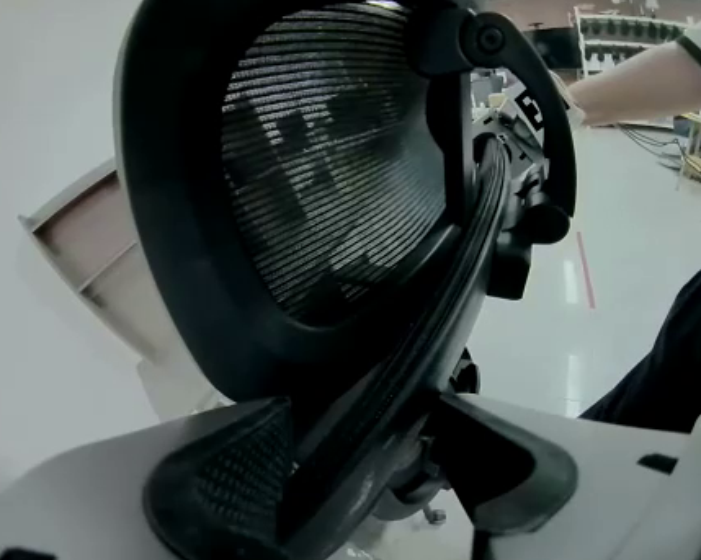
Can you tell how much farther the camera is from point (505, 115) than from point (236, 283)?
Answer:
In this image, point (505, 115) is behind point (236, 283) by roughly 13.9 cm.
What's the distance from my viewpoint to point (538, 128)?
Answer:
Measured from the camera, point (538, 128) is 21.9 cm away.
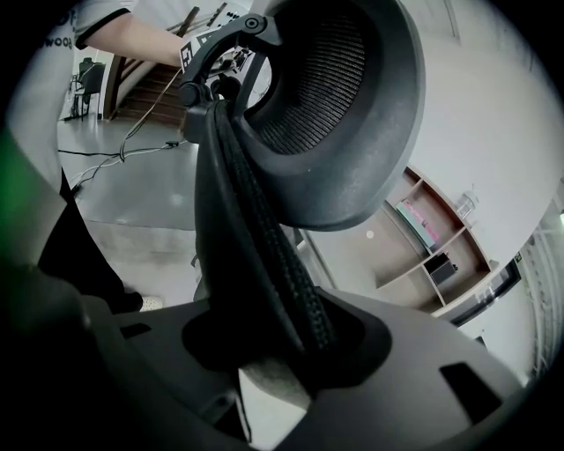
What's the distance from my viewpoint to point (176, 226)?
Answer:
Measured from the camera, point (176, 226) is 72.6 cm away.
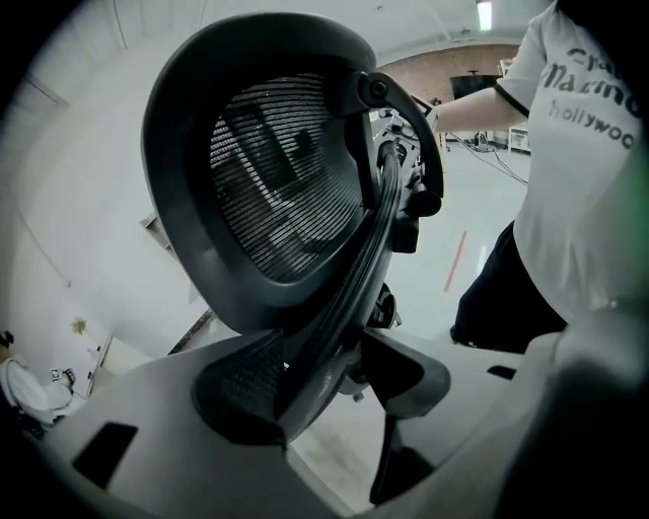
What's the distance from my viewpoint to point (404, 137)?
Answer:
Measured from the camera, point (404, 137) is 24.7 cm away.
